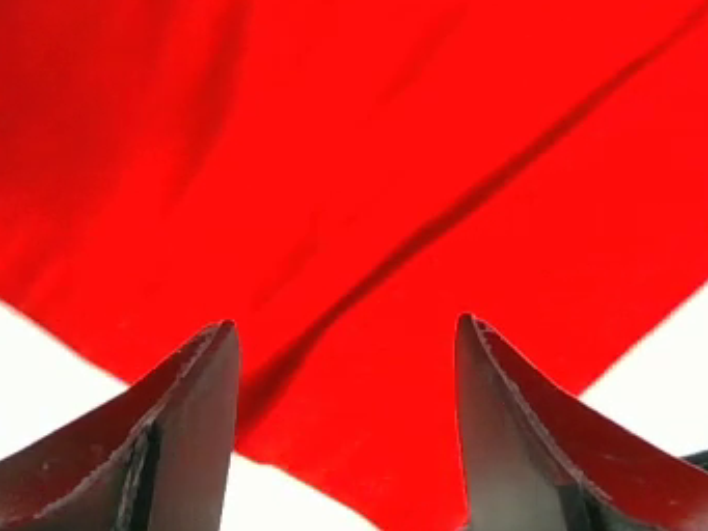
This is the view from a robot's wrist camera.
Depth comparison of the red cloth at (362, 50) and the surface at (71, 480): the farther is the red cloth at (362, 50).
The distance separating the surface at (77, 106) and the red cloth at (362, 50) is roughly 7 centimetres.
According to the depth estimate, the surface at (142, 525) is 8 centimetres from the camera.
